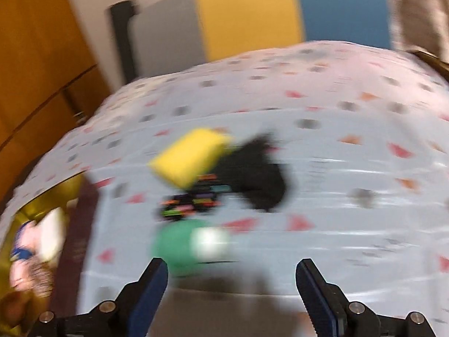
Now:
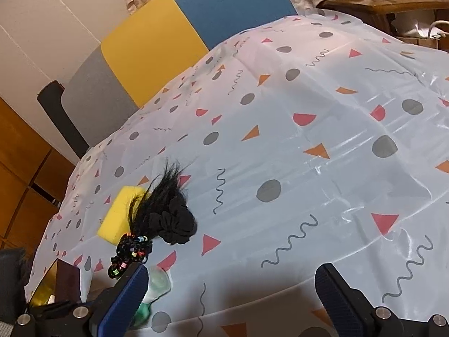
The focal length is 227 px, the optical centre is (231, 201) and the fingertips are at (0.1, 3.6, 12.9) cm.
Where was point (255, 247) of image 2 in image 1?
[344, 243]
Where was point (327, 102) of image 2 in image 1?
[420, 147]
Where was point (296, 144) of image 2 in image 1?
[390, 169]
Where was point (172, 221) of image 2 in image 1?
[275, 185]
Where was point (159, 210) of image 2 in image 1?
[257, 169]
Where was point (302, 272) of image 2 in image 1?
[380, 279]
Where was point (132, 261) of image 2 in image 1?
[192, 209]
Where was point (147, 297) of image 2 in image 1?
[204, 256]
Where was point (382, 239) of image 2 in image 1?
[441, 277]
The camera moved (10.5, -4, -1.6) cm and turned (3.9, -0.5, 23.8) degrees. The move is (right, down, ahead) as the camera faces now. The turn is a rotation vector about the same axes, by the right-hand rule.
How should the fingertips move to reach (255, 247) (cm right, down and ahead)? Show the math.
In image 1: (344, 243)
Lens distortion: too large to triangulate
Depth ≈ 22.4 cm
Right of the camera = (x − centre x) × depth / focal length = (255 − 231) × 22.4 / 227 = 2.4 cm
Down from the camera = (y − centre y) × depth / focal length = (247 − 201) × 22.4 / 227 = 4.5 cm
Offset = (right, down, depth) − fingertips = (2.4, 4.5, 22.4) − (0.1, 3.6, 12.9) = (2.3, 0.9, 9.5) cm
Between the fingers? no
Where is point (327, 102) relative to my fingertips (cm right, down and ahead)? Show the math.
In image 1: (420, 147)
Lens distortion: too large to triangulate
Depth ≈ 27.0 cm
Right of the camera ≈ 13.2 cm
Down from the camera ≈ -13.6 cm
Offset = (right, down, depth) − fingertips = (13.2, -13.6, 27.0) − (0.1, 3.6, 12.9) = (13.1, -17.2, 14.1) cm
Between the fingers? no
